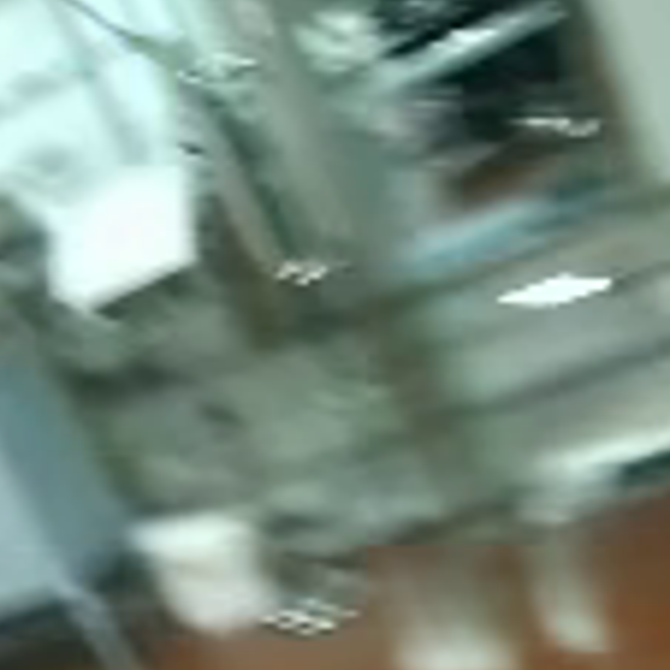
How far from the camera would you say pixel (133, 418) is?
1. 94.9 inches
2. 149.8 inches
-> 2
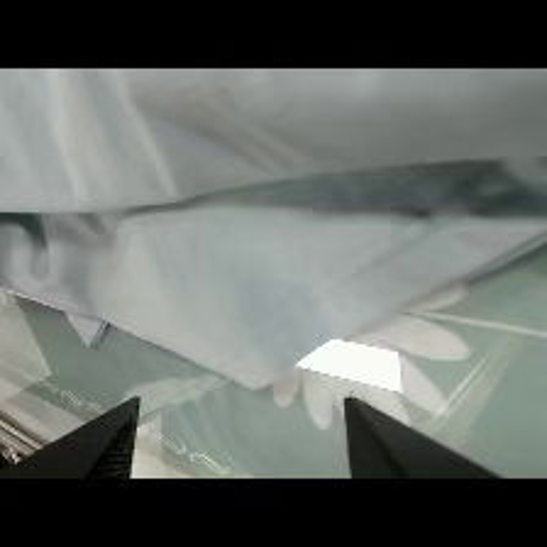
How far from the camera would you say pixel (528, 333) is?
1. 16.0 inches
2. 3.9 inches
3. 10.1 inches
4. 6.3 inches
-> 4
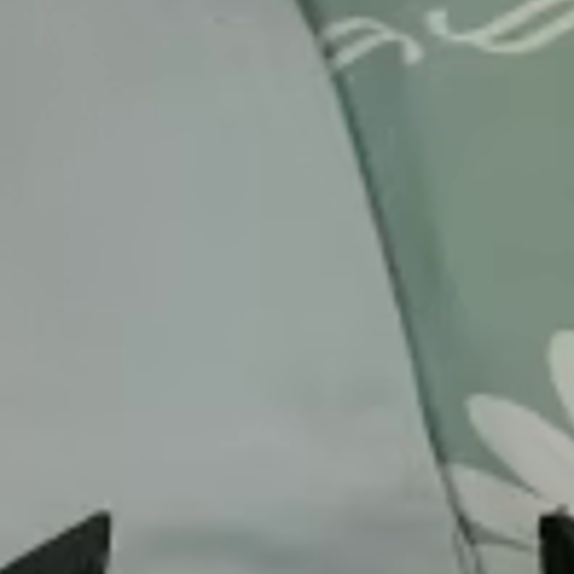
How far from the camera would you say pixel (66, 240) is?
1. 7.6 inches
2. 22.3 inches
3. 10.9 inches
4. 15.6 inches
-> 3
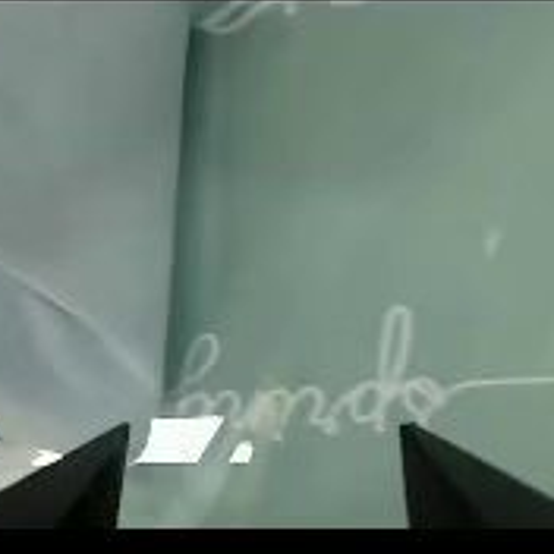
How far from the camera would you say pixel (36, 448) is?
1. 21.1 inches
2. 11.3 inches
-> 2
